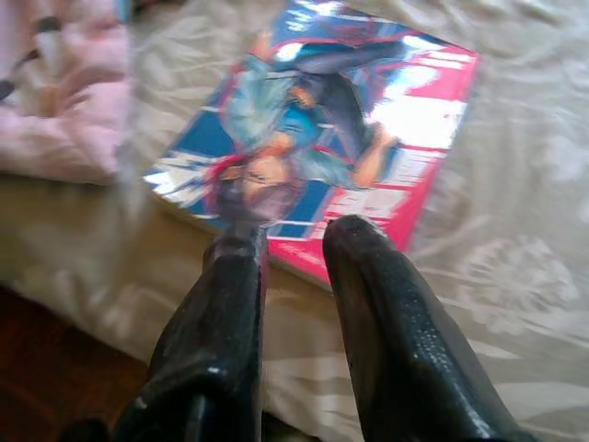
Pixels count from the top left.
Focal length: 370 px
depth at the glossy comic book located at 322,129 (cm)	23.7
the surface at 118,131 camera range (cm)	22.8
